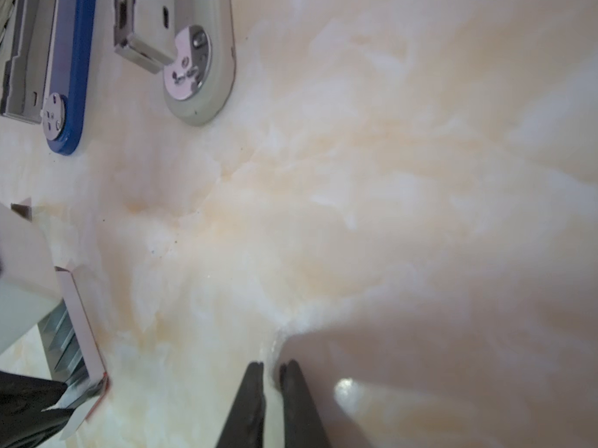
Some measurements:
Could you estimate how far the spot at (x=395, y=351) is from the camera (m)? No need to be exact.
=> 0.09 m
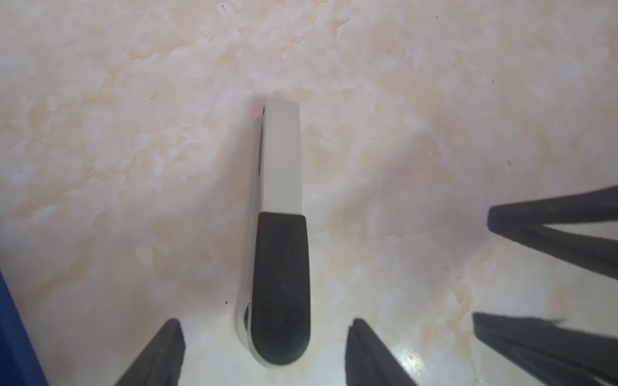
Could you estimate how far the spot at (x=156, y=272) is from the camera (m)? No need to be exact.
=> 0.18 m
